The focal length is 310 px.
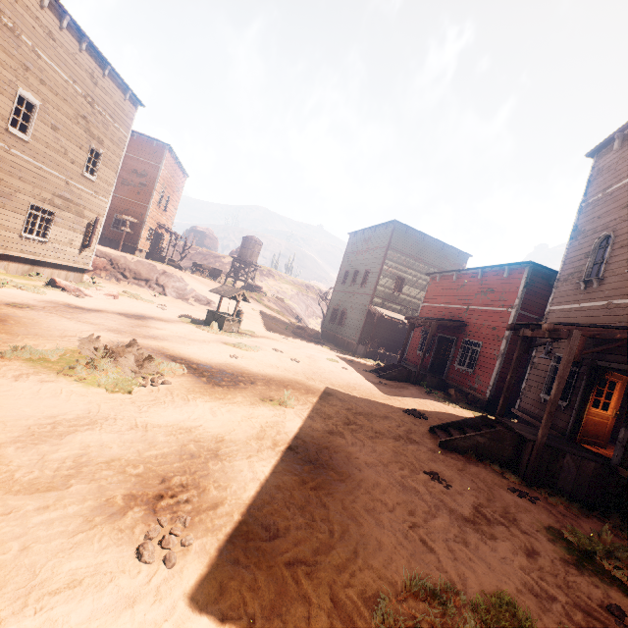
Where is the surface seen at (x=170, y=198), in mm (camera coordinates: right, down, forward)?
(-15866, -12725, 34656)

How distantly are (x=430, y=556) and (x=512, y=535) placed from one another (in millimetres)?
1972

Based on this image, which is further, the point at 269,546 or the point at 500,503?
the point at 500,503

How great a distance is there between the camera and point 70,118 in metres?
14.5

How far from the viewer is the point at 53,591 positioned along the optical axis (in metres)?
2.21

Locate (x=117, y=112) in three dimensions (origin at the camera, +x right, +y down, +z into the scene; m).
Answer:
(-10.73, -11.00, 17.12)

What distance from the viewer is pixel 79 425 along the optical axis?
4297mm

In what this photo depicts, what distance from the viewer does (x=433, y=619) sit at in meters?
2.84

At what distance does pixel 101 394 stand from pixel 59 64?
16.1m

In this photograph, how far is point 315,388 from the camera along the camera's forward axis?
10156 millimetres

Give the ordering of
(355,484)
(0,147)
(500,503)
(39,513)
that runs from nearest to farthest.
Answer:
(39,513), (355,484), (500,503), (0,147)

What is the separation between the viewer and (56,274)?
16.5 meters

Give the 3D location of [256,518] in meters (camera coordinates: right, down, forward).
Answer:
(-0.65, 2.31, 3.54)

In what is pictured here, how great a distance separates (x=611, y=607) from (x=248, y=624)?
14.3ft

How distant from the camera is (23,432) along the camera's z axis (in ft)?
12.4

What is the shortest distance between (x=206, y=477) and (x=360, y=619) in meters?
2.27

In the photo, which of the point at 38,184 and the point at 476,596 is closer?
the point at 476,596

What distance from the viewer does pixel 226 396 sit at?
6914 mm

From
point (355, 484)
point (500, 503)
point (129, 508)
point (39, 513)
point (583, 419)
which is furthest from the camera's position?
point (583, 419)

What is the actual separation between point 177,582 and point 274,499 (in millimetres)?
1558

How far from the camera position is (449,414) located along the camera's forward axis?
442 inches

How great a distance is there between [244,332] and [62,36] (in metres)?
15.2

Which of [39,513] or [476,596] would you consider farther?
[476,596]
